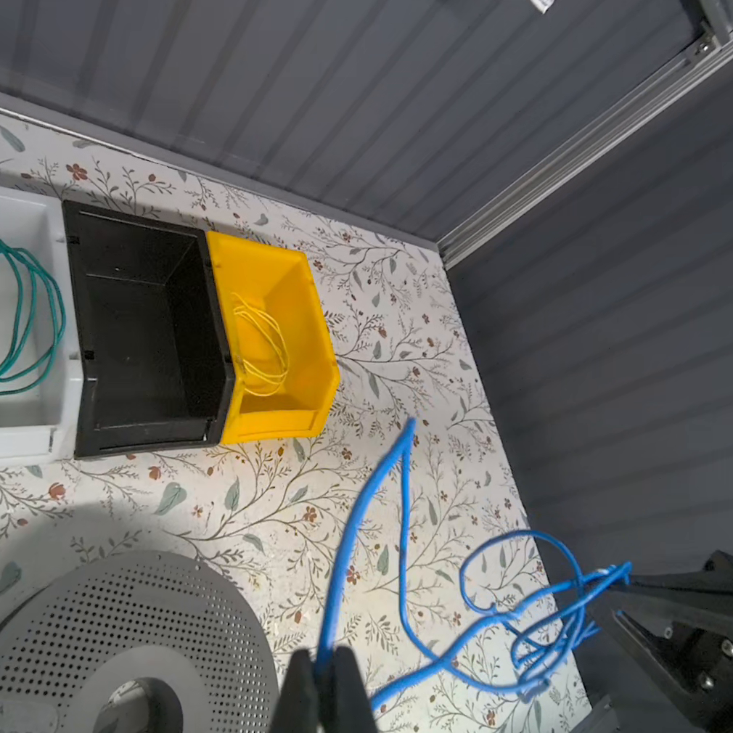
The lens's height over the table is 41.2 cm.
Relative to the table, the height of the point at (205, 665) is 6.6 cm.
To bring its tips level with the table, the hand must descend 32.5 cm.
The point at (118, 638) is 6.4 cm above the table.
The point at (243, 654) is 6.6 cm above the table.
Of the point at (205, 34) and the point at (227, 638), the point at (227, 638) is lower.
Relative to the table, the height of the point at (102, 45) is 6.8 cm.
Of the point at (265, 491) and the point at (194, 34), the point at (194, 34) is higher.
